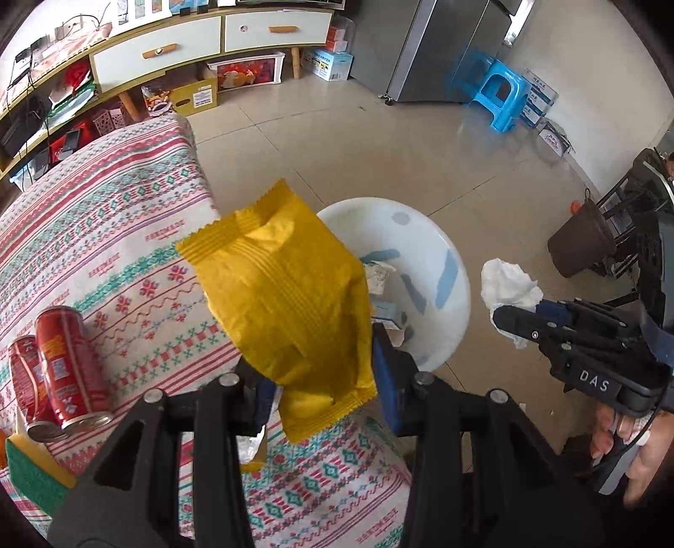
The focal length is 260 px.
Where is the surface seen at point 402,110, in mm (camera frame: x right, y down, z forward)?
(365, -732, 1035)

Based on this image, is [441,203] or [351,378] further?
[441,203]

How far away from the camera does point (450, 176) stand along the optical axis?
0.851 m

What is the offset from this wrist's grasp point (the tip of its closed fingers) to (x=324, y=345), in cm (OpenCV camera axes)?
(0.0, -0.5, -3.7)

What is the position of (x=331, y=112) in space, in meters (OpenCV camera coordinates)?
(0.023, -0.603, 0.899)

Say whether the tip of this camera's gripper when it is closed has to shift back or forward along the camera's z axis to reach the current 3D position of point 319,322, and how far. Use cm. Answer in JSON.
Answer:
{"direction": "back", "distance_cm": 4.0}

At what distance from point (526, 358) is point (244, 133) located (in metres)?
1.141

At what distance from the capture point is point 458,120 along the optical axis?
1144mm

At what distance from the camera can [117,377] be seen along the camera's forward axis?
0.136 metres

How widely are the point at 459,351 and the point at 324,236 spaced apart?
59.1cm

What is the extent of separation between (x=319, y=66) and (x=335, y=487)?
1467 millimetres

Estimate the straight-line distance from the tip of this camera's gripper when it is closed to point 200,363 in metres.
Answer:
0.101

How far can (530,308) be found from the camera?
0.133 meters

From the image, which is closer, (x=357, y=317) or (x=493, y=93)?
(x=357, y=317)

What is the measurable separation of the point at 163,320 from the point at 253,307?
13.7 centimetres

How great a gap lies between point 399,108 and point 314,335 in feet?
4.185

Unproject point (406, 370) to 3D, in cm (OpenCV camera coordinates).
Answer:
(2.8, 3.7, 8.2)

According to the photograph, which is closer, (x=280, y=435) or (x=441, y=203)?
(x=280, y=435)

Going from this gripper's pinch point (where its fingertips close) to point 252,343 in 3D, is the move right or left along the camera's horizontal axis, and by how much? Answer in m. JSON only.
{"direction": "left", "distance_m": 0.023}

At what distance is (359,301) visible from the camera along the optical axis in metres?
0.102

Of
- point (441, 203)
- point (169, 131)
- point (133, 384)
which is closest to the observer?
point (133, 384)

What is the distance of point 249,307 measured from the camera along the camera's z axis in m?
0.078

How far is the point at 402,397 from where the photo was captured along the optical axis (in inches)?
2.75

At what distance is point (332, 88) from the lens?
101.9cm

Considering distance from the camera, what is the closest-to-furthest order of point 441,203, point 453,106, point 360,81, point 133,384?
1. point 133,384
2. point 441,203
3. point 360,81
4. point 453,106

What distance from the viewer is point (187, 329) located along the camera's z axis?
0.556 feet

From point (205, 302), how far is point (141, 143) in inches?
9.93
